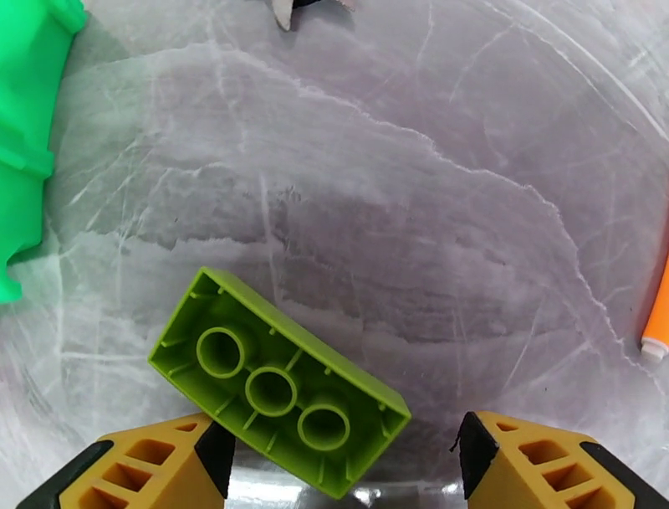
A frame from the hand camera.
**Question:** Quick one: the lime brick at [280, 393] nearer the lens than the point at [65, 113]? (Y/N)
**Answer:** Y.

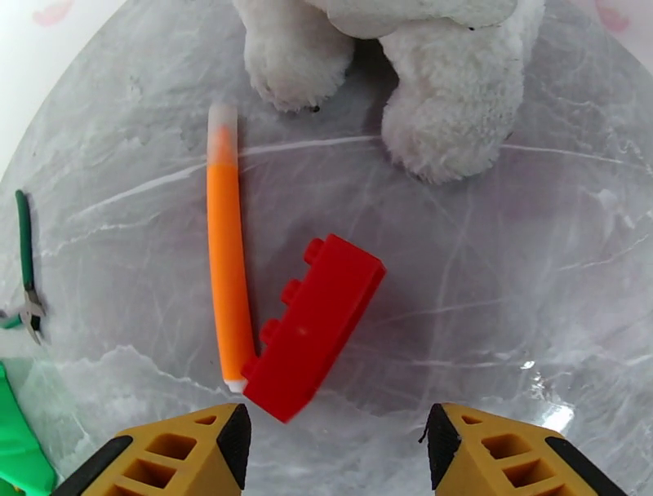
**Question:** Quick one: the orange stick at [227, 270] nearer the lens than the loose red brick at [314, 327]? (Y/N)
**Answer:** N.

